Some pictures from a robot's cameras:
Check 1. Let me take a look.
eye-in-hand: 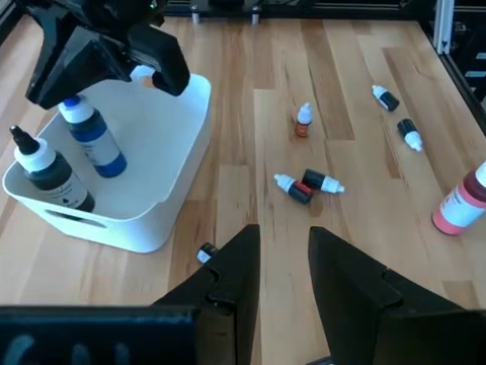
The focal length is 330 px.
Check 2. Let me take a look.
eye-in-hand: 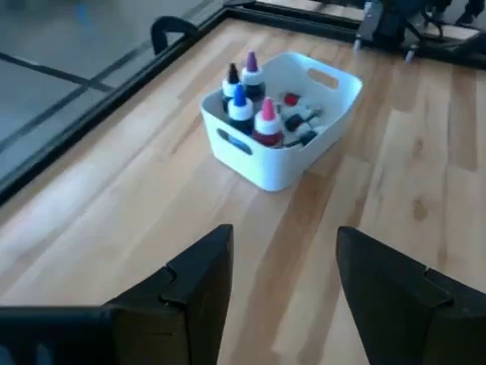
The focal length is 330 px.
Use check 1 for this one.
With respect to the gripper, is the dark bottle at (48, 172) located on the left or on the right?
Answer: left
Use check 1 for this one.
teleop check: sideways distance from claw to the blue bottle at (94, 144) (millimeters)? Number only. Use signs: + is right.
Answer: -185
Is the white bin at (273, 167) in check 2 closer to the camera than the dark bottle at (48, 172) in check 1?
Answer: No
